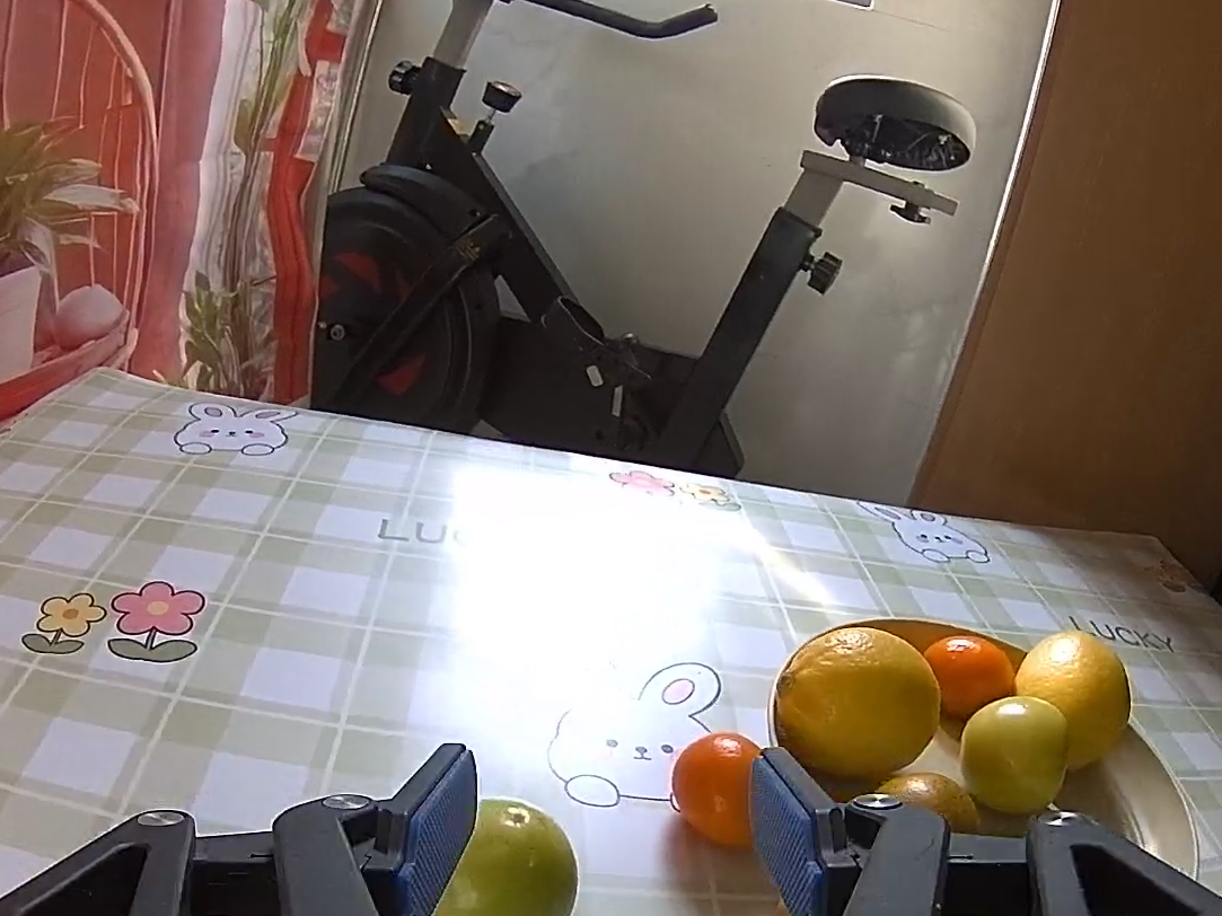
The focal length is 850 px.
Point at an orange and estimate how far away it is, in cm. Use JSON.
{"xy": [711, 777], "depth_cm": 26.3}
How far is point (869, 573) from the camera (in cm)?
46.2
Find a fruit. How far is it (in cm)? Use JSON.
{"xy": [510, 895], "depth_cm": 20.0}
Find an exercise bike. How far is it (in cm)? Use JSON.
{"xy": [415, 340], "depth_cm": 121.2}
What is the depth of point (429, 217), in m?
1.124
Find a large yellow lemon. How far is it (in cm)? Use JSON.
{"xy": [854, 696], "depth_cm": 28.0}
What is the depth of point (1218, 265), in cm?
52.6
